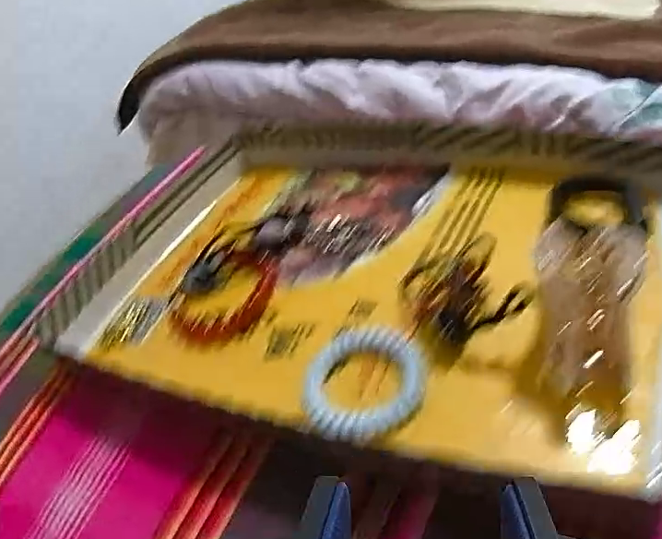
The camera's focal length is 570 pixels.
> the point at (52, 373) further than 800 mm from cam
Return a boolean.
False
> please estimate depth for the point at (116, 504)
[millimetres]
~230 mm.
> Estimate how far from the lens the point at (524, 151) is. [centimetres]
~33.5 cm.
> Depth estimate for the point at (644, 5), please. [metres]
~0.773 m.
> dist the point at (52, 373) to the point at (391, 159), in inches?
~10.4 in.
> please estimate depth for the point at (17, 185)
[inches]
~51.8 in.
